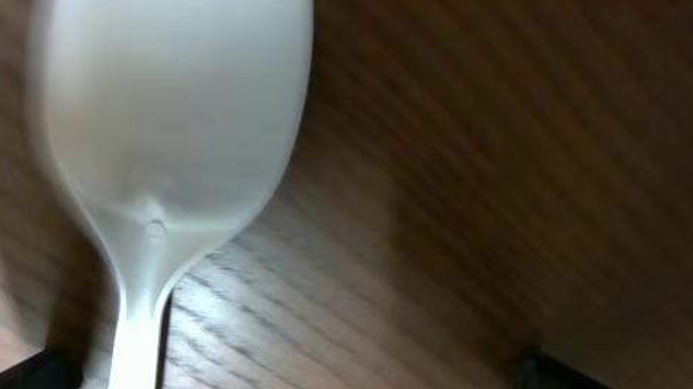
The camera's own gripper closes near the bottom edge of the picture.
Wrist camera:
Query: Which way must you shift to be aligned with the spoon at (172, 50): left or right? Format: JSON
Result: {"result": "left"}
